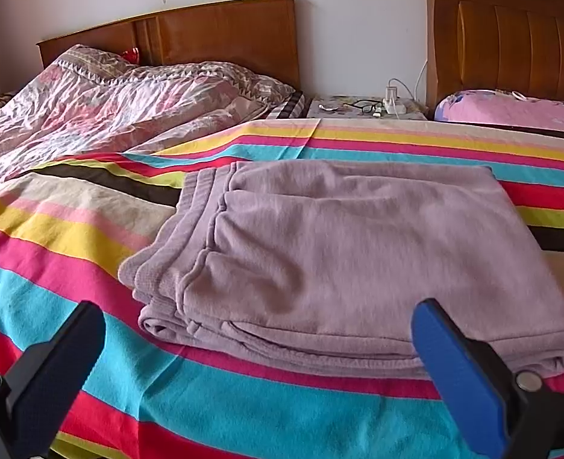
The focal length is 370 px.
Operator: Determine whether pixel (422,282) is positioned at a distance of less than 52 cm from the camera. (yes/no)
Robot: Yes
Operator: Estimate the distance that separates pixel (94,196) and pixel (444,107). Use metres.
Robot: About 1.391 m, straight-line.
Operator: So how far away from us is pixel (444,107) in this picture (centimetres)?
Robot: 136.7 cm from the camera.
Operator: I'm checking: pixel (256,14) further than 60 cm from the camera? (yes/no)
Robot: Yes
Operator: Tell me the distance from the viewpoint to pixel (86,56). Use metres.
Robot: Maybe 1.478 m.
